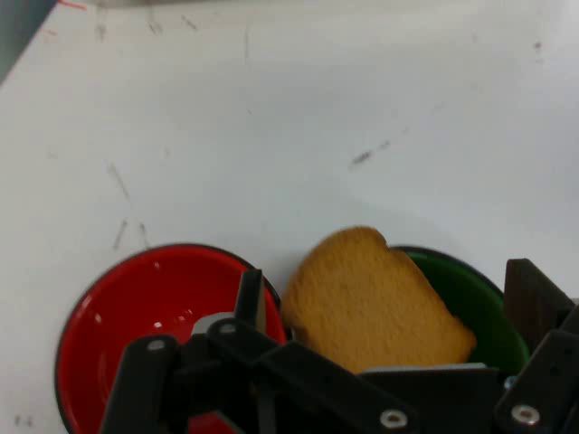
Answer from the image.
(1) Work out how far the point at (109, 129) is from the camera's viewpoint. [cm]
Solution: Roughly 49.6 cm.
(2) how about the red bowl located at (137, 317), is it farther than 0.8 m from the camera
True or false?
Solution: False
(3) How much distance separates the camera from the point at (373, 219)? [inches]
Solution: Close to 17.7 in.
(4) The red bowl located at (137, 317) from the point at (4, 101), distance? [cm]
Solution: Best guess: 26.5 cm.
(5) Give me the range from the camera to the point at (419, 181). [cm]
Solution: Its depth is about 46.6 cm.
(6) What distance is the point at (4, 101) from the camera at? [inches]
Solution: 20.2 in or so.
